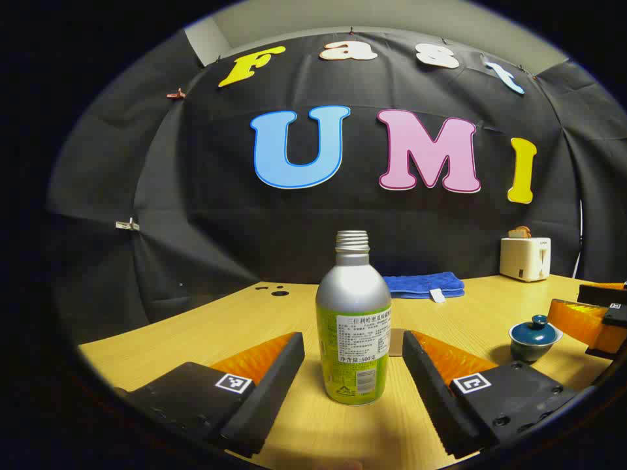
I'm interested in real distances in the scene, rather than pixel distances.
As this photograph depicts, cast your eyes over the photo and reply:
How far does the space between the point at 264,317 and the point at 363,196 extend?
1.394 feet

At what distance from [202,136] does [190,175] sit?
168 mm

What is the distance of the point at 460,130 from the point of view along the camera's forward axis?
0.457m

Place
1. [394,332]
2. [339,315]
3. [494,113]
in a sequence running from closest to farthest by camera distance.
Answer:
1. [339,315]
2. [394,332]
3. [494,113]

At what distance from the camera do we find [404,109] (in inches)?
18.93

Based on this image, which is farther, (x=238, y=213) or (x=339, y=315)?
(x=238, y=213)

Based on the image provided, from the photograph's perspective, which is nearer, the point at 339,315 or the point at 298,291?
the point at 339,315

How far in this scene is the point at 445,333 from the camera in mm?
246

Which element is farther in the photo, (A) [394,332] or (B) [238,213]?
(B) [238,213]

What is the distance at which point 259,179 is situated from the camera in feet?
1.946

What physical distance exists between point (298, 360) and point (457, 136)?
0.719 metres

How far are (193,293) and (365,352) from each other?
65.1cm

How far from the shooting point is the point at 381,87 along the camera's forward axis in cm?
48.1

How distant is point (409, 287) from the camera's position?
47.8cm

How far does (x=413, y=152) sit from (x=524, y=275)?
0.573 meters

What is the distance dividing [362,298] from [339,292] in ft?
0.057

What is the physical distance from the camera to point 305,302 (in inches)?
18.74

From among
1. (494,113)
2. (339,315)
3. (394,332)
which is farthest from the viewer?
(494,113)

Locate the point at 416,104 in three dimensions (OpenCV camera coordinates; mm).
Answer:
(292, -467, 470)

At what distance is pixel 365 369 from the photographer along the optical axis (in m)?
0.131

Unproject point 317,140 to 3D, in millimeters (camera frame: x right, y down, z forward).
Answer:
(-1, -310, 547)

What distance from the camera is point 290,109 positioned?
54.8 cm

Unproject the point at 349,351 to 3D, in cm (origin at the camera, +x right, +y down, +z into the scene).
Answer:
(2.3, 10.1, 13.5)
